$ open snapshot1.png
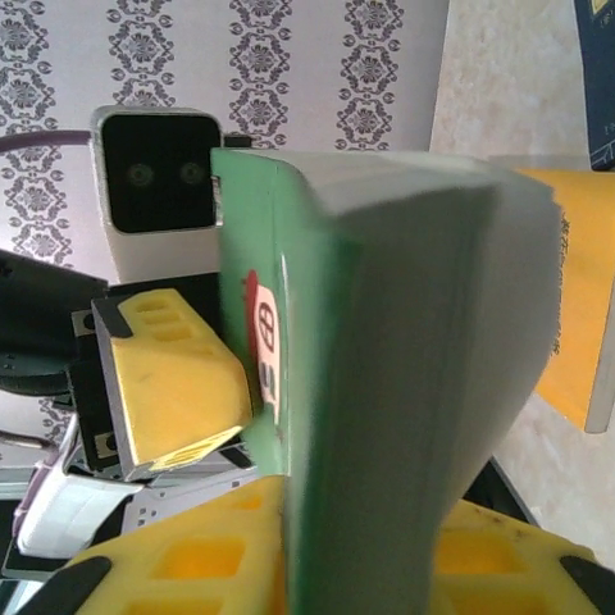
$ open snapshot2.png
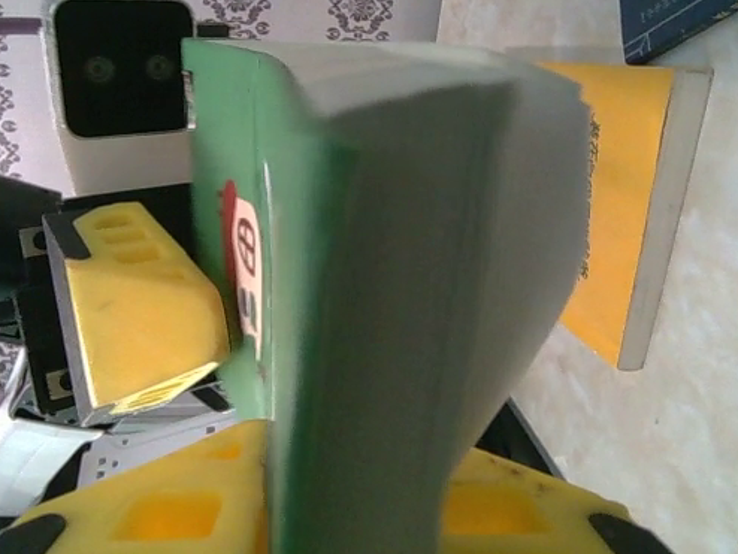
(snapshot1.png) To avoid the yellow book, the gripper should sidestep left.
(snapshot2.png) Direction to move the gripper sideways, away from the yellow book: left.
